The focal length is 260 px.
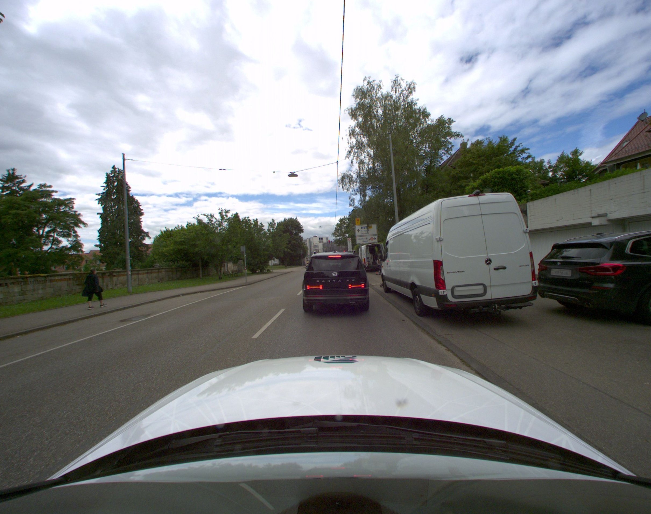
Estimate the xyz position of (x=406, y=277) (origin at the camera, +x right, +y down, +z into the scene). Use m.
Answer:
(2.25, 0.55, 7.15)

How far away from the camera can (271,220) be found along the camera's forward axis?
36.4 m

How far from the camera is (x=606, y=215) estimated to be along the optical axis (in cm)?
856

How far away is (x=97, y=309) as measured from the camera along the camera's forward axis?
10779 mm

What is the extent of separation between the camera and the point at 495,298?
194 inches

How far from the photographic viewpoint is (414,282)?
637 cm

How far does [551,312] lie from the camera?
5.55 m

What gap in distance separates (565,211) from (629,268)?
7.37 metres

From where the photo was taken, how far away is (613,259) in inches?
179

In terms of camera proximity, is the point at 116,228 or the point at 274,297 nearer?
the point at 274,297

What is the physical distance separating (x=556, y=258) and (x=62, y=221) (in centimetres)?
5523

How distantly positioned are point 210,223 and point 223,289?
8033 mm

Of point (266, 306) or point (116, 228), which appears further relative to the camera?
point (116, 228)

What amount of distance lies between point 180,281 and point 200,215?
6.56 meters

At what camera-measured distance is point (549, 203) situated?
10.9m

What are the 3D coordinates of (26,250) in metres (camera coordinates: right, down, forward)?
(-39.77, -0.88, 35.77)

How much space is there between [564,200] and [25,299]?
81.1 feet

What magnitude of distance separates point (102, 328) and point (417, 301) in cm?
874

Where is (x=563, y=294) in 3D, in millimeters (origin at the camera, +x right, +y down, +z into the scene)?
(4727, 742, 5061)

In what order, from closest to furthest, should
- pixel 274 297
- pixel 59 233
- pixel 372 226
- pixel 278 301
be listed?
pixel 278 301, pixel 274 297, pixel 372 226, pixel 59 233

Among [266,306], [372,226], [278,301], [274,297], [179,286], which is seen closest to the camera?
[266,306]

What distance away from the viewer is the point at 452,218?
5102 millimetres

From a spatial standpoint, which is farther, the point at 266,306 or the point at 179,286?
the point at 179,286
